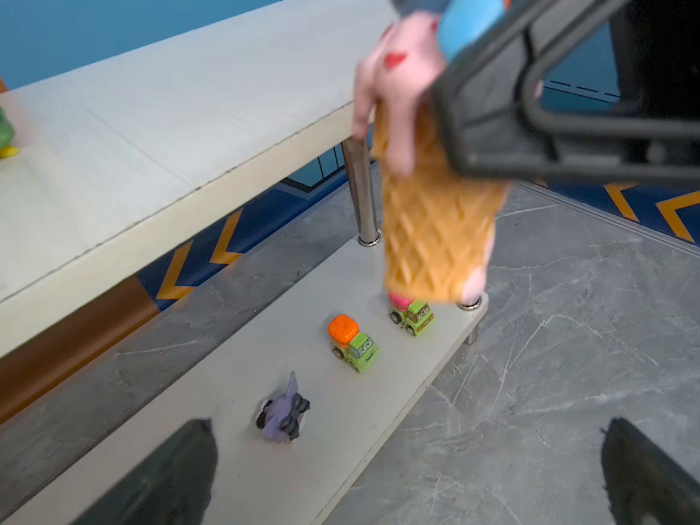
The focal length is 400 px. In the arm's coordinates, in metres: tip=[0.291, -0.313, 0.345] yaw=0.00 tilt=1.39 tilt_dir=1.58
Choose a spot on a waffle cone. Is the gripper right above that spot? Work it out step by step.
Waffle cone: at (440, 207)
Spot straight below the gripper: below the picture
Offset right in the picture ≈ 0.008 m
Offset up in the picture ≈ 0.016 m
Picture right, in the arm's axes = (cos(yaw), sin(yaw)) = (cos(0.00), sin(0.00)) = (1.000, 0.000)
Picture up, in the arm's axes = (-sin(yaw), cos(yaw)) = (0.000, 1.000)
Move = offset right × picture right + offset up × picture up = 0.008 × (1.000, 0.000) + 0.016 × (0.000, 1.000) = (0.008, 0.016) m
New position = tip + move = (0.291, -0.313) + (0.008, 0.016) = (0.299, -0.297) m
Length of the move = √(0.008² + 0.016²) = 0.018 m
Lined up (within 0.02 m)? 0.018 < 0.02, so yes
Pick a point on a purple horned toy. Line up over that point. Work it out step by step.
Purple horned toy: at (280, 415)
Spot straight below the gripper: below the picture
Offset right in the picture ≈ -0.122 m
Offset up in the picture ≈ 0.128 m
Picture right, in the arm's axes = (cos(yaw), sin(yaw)) = (cos(0.00), sin(0.00)) = (1.000, 0.000)
Picture up, in the arm's axes = (-sin(yaw), cos(yaw)) = (0.000, 1.000)
Move = offset right × picture right + offset up × picture up = -0.122 × (1.000, 0.000) + 0.128 × (0.000, 1.000) = (-0.122, 0.128) m
New position = tip + move = (0.291, -0.313) + (-0.122, 0.128) = (0.169, -0.185) m
Length of the move = √((-0.122)² + 0.128²) = 0.177 m
Lined up already (within 0.02 m)? 0.177 ≥ 0.02, so no
